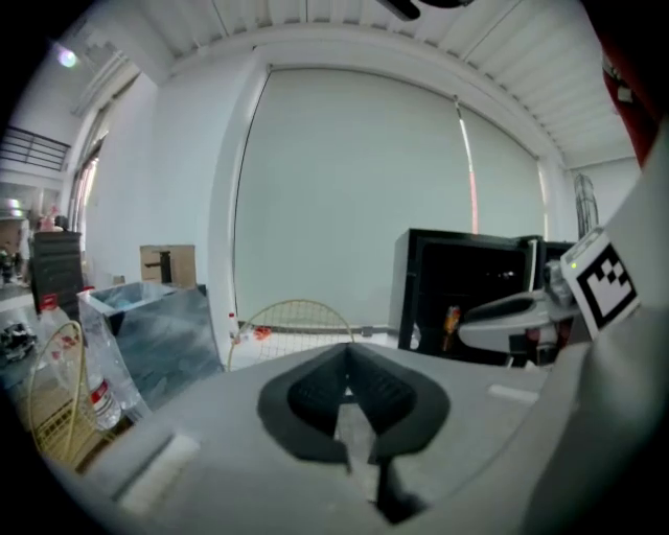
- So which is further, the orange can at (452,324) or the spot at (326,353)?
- Comparing the spot at (326,353) and the orange can at (452,324), the more distant object is the orange can at (452,324).
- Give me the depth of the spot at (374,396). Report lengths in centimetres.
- Relative to the camera, the spot at (374,396) sits at a depth of 7.4 centimetres.
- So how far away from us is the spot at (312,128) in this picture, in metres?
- The camera sees the spot at (312,128) at a depth of 0.802 metres.
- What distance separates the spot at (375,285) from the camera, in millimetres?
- The z-distance from the camera to the spot at (375,285) is 951 millimetres.
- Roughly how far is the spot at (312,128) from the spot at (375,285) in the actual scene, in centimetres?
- The spot at (312,128) and the spot at (375,285) are 108.9 centimetres apart.
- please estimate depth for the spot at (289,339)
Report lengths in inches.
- Seen from the camera, the spot at (289,339) lies at a depth of 38.0 inches.
